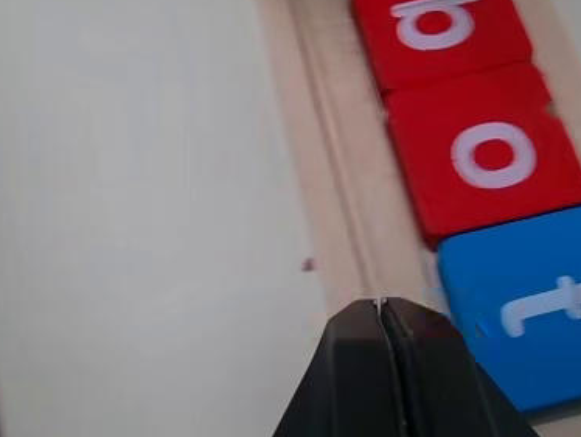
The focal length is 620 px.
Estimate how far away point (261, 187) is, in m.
0.137
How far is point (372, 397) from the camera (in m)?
0.068
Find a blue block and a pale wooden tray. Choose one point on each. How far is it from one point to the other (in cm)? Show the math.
Blue block: pixel (549, 308), depth: about 10.2 cm
Pale wooden tray: pixel (373, 254), depth: about 11.7 cm
Difference in the image plane: about 2.9 cm
Depth difference = 11.7 - 10.2 = 1.5 cm
Distance = sqrt(difference in the image plane^2 + depth difference^2) = sqrt(2.9^2 + 1.5^2) = 3.3 cm
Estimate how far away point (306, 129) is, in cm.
12.9
